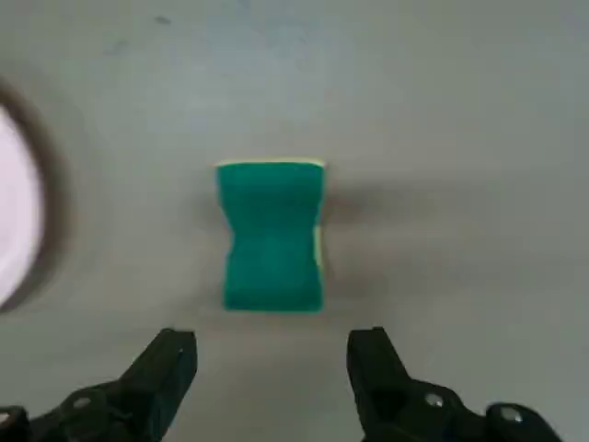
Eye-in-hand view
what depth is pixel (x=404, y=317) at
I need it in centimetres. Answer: Roughly 26.8 centimetres
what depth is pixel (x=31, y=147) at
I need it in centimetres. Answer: Roughly 24.3 centimetres
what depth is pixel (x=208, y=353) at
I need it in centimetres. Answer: Roughly 27.5 centimetres
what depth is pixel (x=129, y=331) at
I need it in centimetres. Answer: Roughly 27.2 centimetres
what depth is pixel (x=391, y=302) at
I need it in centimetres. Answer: Roughly 26.5 centimetres
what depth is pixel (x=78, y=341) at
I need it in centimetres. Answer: Roughly 27.4 centimetres
